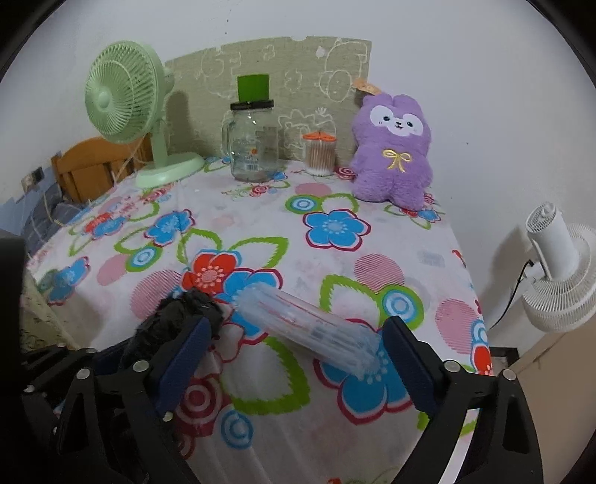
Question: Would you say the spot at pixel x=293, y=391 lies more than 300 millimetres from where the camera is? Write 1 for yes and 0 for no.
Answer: 0

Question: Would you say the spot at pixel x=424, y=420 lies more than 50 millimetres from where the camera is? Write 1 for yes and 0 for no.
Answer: 1

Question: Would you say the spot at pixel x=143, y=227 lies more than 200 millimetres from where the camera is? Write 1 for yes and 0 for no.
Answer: 1

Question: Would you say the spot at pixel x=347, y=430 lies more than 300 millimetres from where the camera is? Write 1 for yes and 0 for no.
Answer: 0

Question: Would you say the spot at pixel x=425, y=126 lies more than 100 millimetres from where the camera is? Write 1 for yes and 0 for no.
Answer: 1

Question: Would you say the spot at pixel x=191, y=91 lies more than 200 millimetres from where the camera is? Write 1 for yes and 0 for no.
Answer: 1

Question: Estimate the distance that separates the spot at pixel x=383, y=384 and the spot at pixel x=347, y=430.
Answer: The actual distance between the spot at pixel x=383, y=384 and the spot at pixel x=347, y=430 is close to 43 millimetres.

